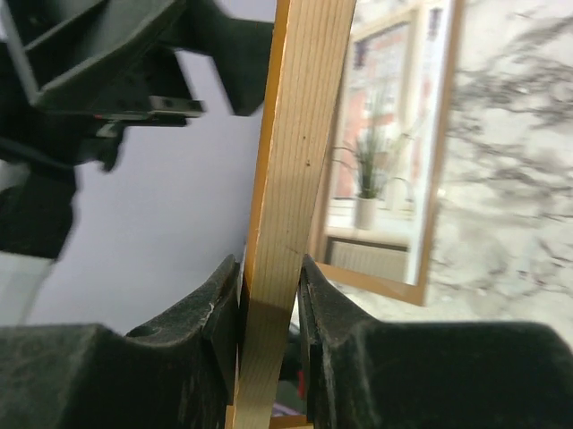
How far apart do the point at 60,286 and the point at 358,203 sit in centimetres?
55.3

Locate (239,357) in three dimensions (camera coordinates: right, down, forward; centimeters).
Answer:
(-1.6, 4.6, 11.4)

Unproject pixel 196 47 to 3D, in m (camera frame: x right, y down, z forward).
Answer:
(-0.063, -0.115, 0.237)

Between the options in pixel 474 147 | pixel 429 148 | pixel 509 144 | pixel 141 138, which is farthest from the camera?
pixel 141 138

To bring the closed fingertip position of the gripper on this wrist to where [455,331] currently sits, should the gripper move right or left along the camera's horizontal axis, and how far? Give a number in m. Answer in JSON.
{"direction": "right", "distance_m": 0.021}

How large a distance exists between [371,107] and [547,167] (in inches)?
10.28

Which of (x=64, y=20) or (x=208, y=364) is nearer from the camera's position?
(x=208, y=364)

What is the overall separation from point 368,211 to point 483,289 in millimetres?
188

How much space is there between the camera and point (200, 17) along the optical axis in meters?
0.239

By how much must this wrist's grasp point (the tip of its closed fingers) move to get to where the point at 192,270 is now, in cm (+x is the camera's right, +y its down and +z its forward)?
(-20.9, 9.8, 62.4)

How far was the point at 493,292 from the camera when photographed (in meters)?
0.368

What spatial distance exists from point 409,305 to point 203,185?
481 mm

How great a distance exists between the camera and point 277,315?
0.111 m

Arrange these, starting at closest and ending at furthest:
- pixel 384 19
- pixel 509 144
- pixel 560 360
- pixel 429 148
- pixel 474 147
pixel 560 360, pixel 509 144, pixel 474 147, pixel 429 148, pixel 384 19

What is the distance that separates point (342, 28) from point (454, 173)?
386 millimetres

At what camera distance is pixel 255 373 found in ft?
0.389

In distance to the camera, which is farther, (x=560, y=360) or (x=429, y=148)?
(x=429, y=148)

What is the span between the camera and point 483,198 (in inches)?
15.38

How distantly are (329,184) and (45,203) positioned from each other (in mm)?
417

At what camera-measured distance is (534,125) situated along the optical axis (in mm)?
359

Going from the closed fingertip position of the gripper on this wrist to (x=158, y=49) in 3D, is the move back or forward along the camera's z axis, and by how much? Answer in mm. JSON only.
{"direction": "forward", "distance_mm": 72}

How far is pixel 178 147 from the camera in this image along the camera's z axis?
2.273 ft

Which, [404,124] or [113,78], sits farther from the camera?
[404,124]

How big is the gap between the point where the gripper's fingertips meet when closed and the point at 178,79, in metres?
0.157

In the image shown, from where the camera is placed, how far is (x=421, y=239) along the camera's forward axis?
1.452 ft

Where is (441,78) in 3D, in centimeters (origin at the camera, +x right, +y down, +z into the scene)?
(19.8, -18.0, 45.1)

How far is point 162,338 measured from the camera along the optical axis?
65 millimetres
